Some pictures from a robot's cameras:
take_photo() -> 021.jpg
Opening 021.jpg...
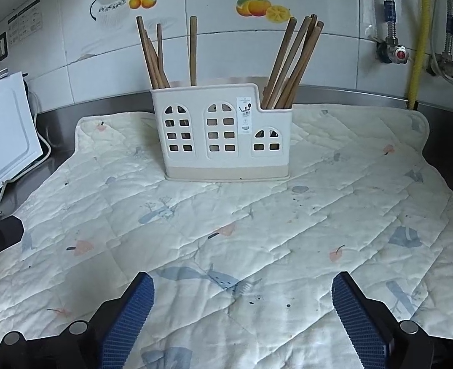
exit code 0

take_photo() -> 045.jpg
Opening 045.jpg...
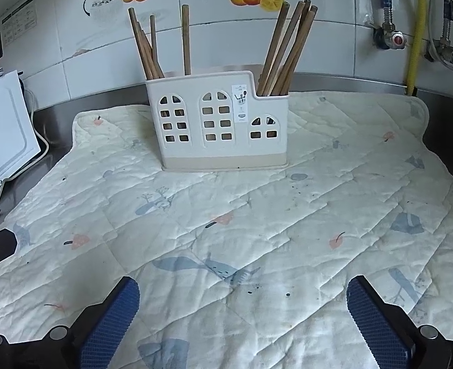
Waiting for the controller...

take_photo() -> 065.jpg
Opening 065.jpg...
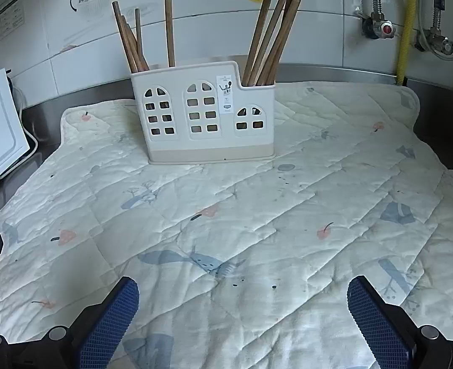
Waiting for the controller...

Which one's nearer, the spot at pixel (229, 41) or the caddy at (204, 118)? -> The caddy at (204, 118).
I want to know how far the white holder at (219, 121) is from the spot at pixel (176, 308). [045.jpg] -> 0.241 m.
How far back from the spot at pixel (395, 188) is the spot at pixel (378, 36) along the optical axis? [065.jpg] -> 0.087 m.
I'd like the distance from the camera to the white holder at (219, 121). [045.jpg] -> 0.345 m.
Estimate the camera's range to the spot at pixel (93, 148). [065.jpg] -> 0.477 m.
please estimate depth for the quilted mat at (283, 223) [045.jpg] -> 0.273 m.
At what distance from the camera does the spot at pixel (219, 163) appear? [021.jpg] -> 0.376 m.
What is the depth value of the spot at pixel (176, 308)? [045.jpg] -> 0.197 m.
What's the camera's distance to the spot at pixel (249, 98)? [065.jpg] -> 0.326 m.
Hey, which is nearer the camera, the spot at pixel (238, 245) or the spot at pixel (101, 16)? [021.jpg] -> The spot at pixel (238, 245).
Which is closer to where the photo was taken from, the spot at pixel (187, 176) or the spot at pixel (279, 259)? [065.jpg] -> The spot at pixel (279, 259).
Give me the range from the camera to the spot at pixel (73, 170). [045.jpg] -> 0.451 m.
